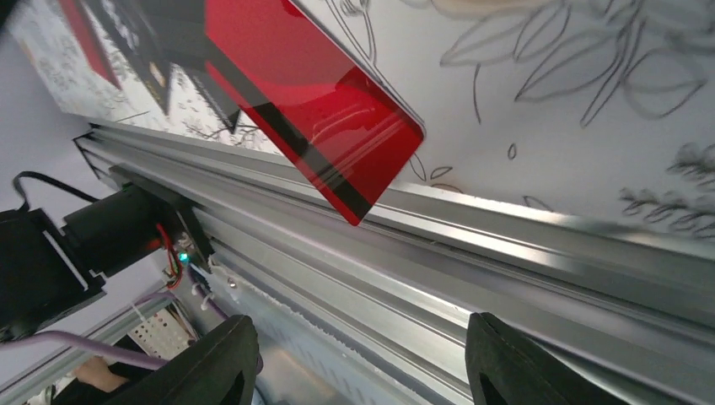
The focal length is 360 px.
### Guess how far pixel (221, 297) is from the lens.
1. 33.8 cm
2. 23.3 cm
1

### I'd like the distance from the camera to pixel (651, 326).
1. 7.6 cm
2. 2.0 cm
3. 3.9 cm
1

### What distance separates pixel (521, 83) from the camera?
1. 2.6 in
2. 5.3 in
1

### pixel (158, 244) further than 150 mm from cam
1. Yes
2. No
1

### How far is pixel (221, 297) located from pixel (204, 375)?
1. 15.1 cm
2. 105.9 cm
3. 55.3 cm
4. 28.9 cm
4

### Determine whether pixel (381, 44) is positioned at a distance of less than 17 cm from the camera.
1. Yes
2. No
1

